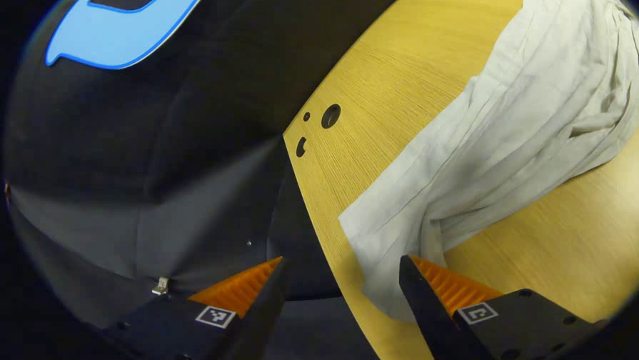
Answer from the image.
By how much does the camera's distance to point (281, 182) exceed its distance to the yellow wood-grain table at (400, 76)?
Approximately 30.1 centimeters.
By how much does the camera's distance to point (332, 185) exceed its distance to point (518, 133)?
Approximately 22.5 centimeters.
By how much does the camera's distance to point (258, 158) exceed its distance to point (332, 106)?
Approximately 14.1 centimeters.
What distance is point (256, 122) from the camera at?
About 50.8 centimeters.
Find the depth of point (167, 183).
I'd estimate 45.7 centimeters.
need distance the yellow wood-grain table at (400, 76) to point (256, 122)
The distance is about 34.0 centimeters.
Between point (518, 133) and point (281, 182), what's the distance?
Around 55.6 centimeters.
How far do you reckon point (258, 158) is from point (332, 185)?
Roughly 29.5 centimeters in a straight line.
